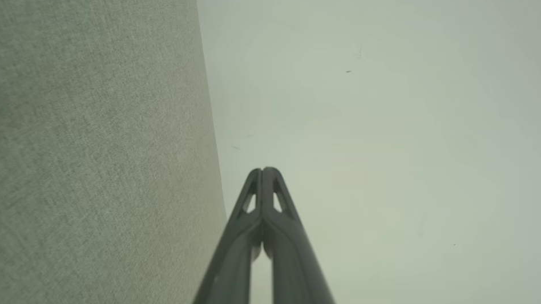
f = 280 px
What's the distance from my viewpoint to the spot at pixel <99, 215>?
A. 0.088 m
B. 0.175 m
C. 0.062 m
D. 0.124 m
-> B.
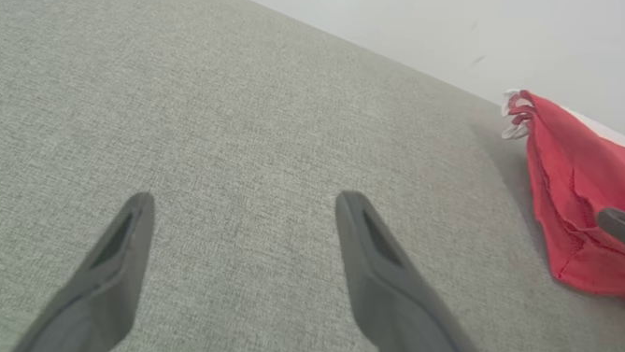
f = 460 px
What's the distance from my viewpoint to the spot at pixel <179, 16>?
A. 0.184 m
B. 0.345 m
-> B.
